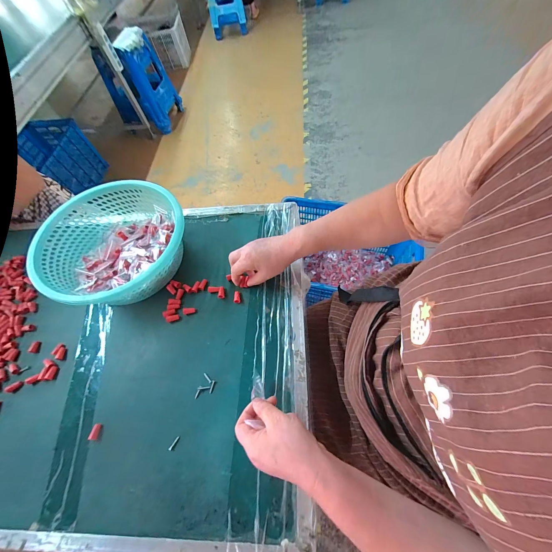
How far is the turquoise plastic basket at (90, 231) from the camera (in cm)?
50.4
